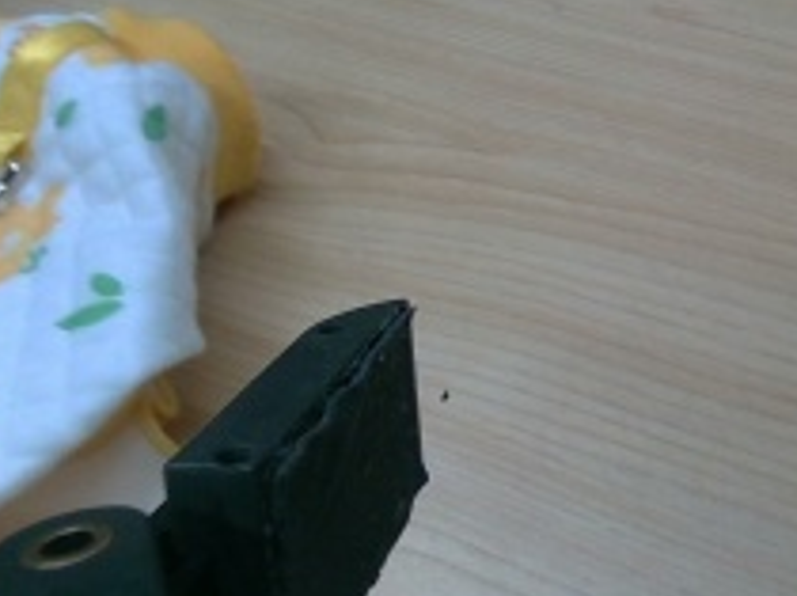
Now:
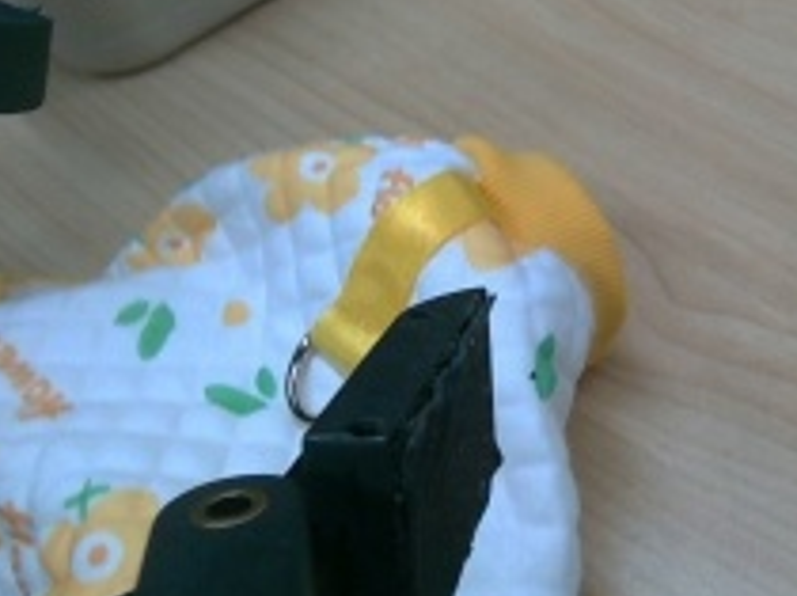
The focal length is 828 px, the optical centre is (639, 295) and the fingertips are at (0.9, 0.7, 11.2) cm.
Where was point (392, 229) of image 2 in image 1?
[25, 61]
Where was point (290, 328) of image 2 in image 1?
out of view
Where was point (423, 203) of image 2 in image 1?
[51, 38]
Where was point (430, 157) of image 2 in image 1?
[65, 16]
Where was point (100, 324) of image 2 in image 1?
out of view
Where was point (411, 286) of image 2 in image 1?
[44, 94]
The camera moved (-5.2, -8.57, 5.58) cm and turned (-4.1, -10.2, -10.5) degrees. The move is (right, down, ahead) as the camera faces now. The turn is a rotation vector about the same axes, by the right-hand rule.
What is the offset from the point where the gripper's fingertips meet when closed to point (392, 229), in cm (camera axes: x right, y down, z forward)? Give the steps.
In image 1: (25, 61)
Lens distortion: small
Corrected for the turn = (25, 61) rotated by (4.1, 10.2, 10.5) degrees = (268, -65)
Disparity in y = -65 - 229 = -294 px
Pixels from centre = -65 - 295 = -360 px
Depth = (focal length · move down - pixels from centre · move ahead) / disparity = (828 · (-8.57) - (-360) · 5.58) / (-294) = (-7095.96 - (-2008.8)) / (-294) = -5087.16 / (-294) = 17.3 cm
Right of the camera = (x - centre x) · depth / focal length = (392 - 639) · 17.3 / 828 = -5.2 cm
Down from the camera = (y - centre y) · depth / focal length = (229 - 295) · 17.3 / 828 = -1.4 cm
Offset = (right, down, depth) - fingertips = (-5.2, -1.4, 17.3) - (0.9, 0.7, 11.2) = (-6.1, -2.1, 6.1) cm
Between the fingers? no
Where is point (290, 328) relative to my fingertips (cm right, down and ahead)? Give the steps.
In image 1: out of view, so can't triangulate
Depth ≈ 17.8 cm
Right of the camera = (x - centre x) · depth / focal length = (290 - 639) · 17.8 / 828 = -7.5 cm
Down from the camera = (y - centre y) · depth / focal length = (328 - 295) · 17.8 / 828 = 0.7 cm
Offset = (right, down, depth) - fingertips = (-7.5, 0.7, 17.8) - (0.9, 0.7, 11.2) = (-8.4, 0.0, 6.6) cm
Between the fingers? no
